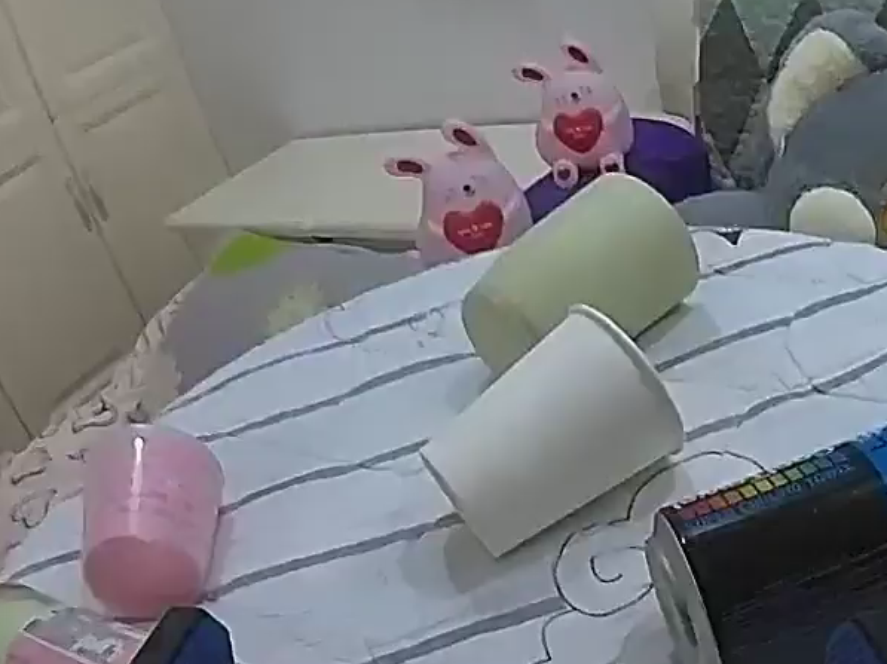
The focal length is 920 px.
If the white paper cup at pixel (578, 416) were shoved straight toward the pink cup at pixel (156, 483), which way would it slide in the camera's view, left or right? left
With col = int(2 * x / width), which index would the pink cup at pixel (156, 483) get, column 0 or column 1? column 0
